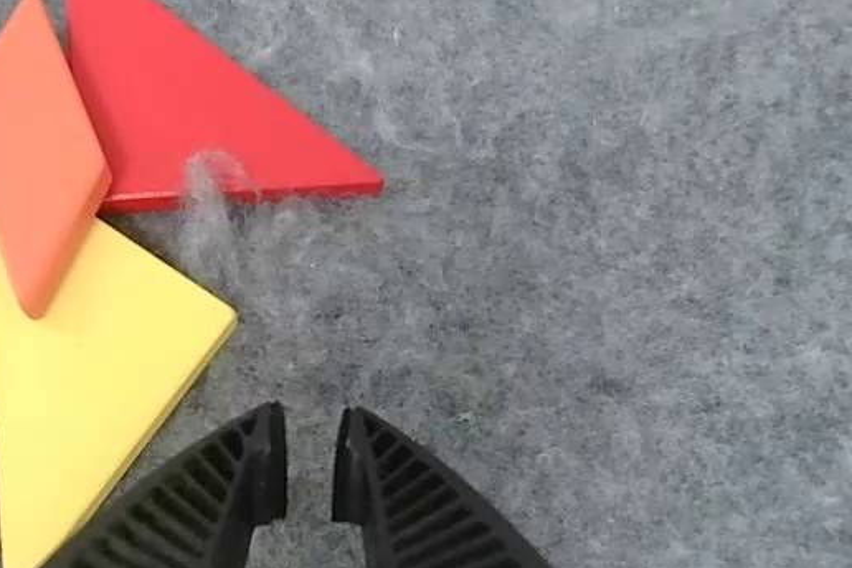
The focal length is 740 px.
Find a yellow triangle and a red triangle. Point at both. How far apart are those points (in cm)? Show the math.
Yellow triangle: at (86, 377), depth ~ 14.6 cm
Red triangle: at (167, 99), depth ~ 16.8 cm
Offset across the image ~ 6.2 cm
Depth offset = 16.8 - 14.6 = 2.2 cm
Total distance = sqrt(offset across the image**2 + depth offset**2) = sqrt(6.2**2 + 2.2**2) = 6.6 cm
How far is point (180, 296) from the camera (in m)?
0.15
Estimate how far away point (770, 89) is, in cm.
20.3
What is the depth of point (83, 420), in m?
0.14
